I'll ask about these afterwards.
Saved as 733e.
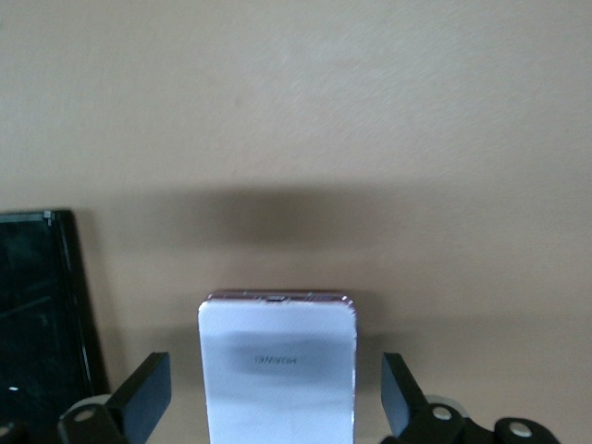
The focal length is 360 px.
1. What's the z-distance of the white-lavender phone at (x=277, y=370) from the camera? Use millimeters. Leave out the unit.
172
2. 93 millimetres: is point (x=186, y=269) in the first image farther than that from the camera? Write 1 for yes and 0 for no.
1
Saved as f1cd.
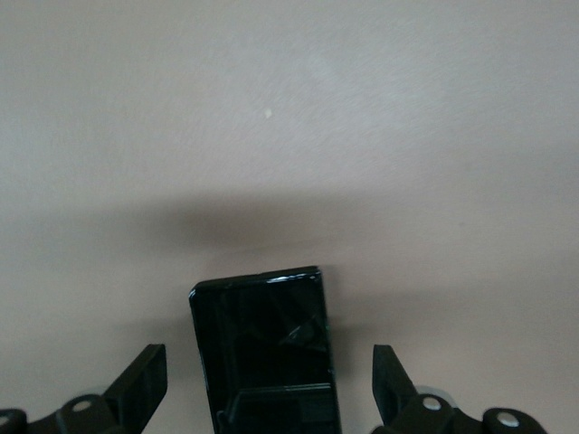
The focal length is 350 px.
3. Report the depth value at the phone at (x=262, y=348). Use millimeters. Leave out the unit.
190
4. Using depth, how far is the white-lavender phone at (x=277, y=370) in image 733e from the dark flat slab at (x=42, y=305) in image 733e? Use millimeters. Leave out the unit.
121
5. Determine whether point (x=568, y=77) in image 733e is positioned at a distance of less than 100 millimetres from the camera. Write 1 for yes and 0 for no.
0
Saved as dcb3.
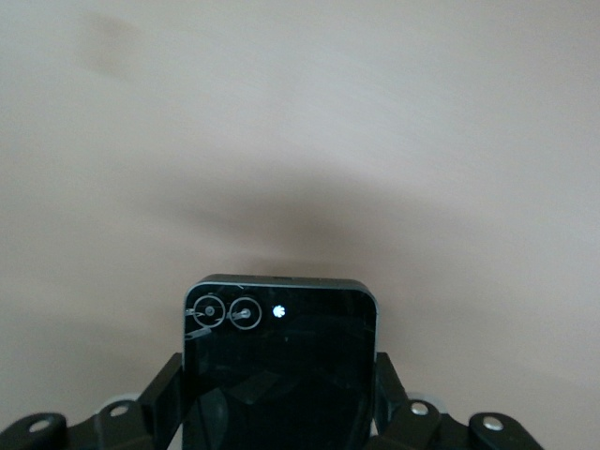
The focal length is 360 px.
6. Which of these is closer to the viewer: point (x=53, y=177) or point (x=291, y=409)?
point (x=291, y=409)
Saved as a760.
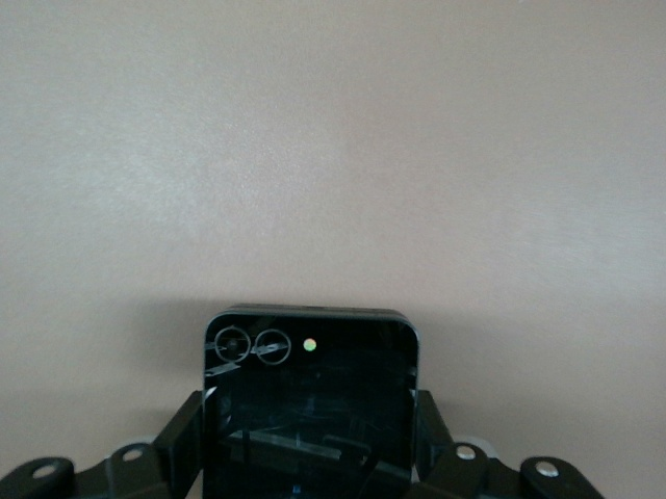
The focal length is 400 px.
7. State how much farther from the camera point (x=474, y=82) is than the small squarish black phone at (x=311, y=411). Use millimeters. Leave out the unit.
60
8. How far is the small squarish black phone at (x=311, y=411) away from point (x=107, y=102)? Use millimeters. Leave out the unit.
149
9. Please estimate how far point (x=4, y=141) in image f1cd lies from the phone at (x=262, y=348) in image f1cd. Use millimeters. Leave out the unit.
172
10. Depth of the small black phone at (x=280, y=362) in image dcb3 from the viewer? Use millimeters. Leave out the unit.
131
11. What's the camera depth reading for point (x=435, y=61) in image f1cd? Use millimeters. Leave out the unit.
178
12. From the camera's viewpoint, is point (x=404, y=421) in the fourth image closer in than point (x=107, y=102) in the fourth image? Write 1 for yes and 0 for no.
1
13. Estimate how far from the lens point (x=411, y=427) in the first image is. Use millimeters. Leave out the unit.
97
